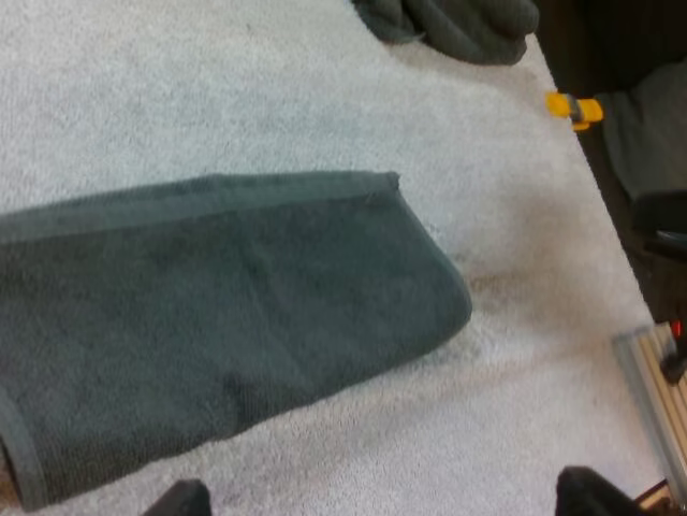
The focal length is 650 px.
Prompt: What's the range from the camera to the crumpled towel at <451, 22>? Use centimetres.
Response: 57.2 cm

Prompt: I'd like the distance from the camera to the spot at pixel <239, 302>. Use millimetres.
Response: 350 mm

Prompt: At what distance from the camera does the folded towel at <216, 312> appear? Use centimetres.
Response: 33.4 cm

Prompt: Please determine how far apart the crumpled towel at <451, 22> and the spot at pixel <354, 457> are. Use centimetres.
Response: 38.7 cm

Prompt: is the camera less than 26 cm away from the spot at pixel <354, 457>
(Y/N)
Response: N

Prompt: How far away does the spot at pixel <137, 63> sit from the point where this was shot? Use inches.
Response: 14.8 in

